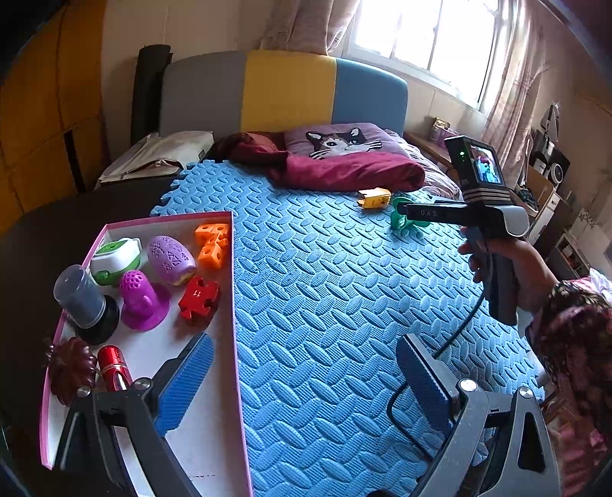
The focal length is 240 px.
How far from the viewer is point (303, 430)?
148mm

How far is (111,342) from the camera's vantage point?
0.523 ft

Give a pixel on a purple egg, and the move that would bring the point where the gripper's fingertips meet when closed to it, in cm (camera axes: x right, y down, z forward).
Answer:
[170, 260], offset (-13.2, -4.2, 7.7)

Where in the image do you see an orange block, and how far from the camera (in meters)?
(212,238), 0.244 meters

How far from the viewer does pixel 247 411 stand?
0.152m

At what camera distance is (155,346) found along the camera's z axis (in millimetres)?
170

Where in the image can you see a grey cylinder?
(82, 298)

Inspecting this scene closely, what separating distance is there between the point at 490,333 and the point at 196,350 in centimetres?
33.3

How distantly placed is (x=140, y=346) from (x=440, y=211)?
12.89 inches

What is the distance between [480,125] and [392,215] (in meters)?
1.715

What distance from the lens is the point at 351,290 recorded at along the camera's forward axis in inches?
9.90

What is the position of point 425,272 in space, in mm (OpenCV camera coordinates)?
(167, 7, 292)

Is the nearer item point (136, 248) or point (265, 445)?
point (265, 445)

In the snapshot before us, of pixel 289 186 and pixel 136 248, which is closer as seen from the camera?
pixel 136 248

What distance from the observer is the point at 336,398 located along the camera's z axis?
6.65 inches

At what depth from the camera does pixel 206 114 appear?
757 mm

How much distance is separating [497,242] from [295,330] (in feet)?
0.698

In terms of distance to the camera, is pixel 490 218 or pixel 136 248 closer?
pixel 490 218

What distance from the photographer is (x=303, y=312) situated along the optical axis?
0.224m

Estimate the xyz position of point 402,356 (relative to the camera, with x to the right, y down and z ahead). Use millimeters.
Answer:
(47, 43, 100)

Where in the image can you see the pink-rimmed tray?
(214, 331)
